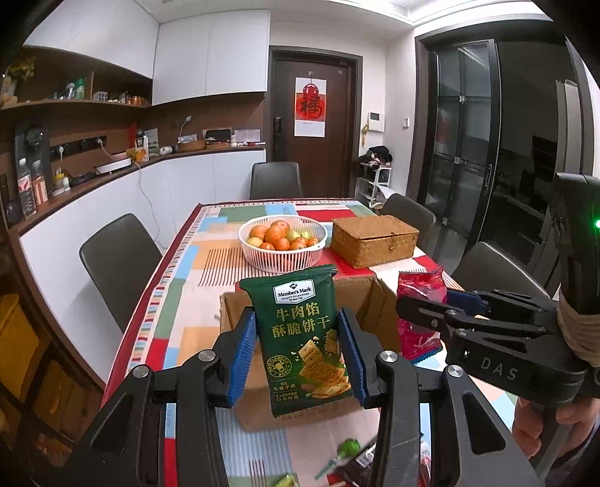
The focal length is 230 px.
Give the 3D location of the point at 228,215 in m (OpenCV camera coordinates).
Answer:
(-0.303, -0.174, 0.985)

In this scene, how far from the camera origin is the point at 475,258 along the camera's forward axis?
603 millimetres

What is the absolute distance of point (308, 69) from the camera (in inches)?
72.27

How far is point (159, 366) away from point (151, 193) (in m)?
1.511

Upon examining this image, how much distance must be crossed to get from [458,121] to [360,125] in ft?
3.576

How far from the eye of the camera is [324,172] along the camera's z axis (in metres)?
2.460

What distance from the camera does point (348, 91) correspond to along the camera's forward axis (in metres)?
2.005

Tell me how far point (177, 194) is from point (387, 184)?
2015 mm

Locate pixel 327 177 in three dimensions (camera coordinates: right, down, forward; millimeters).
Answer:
(343, -874, 2491)

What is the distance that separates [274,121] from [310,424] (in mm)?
2442

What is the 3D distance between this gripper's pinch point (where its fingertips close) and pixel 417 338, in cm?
9.6

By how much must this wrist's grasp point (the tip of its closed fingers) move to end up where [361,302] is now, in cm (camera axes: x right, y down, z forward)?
(10.4, 4.2, 22.7)

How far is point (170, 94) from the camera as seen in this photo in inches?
53.28

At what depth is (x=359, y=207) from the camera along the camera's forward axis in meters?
1.138

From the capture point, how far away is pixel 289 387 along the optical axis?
0.364ft

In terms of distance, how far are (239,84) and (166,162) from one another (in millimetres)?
902

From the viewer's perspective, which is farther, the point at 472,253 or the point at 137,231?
the point at 137,231

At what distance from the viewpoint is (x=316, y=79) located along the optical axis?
1906mm

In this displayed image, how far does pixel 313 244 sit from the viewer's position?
2.108 ft

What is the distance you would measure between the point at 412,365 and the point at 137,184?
163.8 centimetres

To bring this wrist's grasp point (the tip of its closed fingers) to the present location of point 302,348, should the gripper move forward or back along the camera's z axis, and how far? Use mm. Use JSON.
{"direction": "back", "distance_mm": 19}

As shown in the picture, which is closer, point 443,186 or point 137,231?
point 137,231

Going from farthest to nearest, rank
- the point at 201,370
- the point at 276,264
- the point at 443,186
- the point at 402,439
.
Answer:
the point at 443,186
the point at 276,264
the point at 201,370
the point at 402,439

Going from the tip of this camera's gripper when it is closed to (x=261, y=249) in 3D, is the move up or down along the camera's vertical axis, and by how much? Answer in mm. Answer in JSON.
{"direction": "up", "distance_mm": 49}

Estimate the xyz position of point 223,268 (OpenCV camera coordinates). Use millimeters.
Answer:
(-204, 38, 615)

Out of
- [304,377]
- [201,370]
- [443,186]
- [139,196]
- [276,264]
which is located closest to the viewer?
[201,370]

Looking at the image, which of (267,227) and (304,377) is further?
(267,227)
